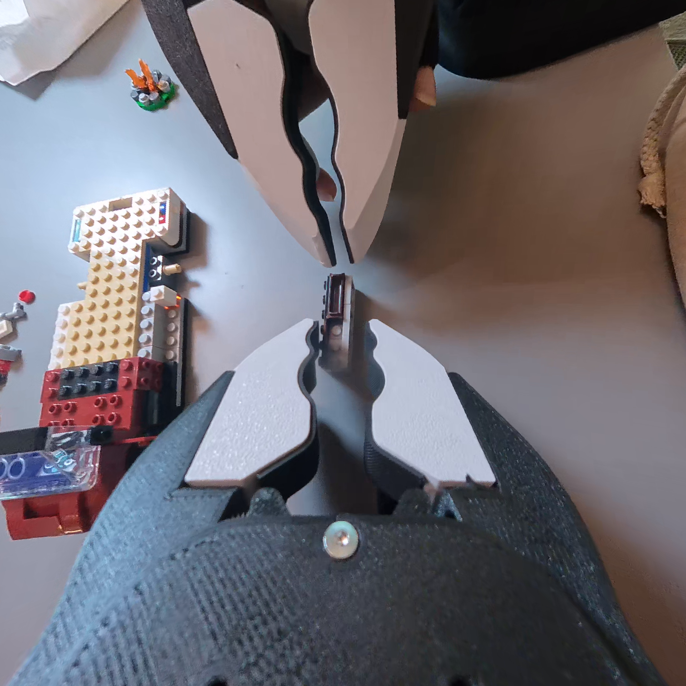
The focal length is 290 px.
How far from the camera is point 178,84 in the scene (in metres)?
0.226

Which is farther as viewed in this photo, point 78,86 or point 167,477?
point 78,86

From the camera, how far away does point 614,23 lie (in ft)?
0.558

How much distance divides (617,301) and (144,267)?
250 millimetres

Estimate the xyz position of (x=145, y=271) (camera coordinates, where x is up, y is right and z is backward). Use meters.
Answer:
(0.042, -0.114, -0.166)

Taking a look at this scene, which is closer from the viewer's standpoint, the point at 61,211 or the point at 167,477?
the point at 167,477

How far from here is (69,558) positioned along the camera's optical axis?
0.474ft

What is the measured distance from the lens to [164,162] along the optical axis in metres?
0.206

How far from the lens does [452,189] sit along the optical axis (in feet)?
0.550

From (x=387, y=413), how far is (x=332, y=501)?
7.9cm

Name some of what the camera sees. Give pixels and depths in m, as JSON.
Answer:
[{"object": "table", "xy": [520, 297], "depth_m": 0.146}, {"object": "bumpy brick model", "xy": [111, 326], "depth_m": 0.152}]

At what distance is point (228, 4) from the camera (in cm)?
8.9

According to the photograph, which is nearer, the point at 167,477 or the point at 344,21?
the point at 167,477

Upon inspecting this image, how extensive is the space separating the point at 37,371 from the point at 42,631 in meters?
0.134

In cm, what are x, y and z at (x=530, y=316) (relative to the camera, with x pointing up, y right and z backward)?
(1.3, 9.3, -14.3)

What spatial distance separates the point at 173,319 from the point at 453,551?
171 millimetres

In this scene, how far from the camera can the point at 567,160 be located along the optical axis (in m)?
0.162

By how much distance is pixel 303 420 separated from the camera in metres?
0.077
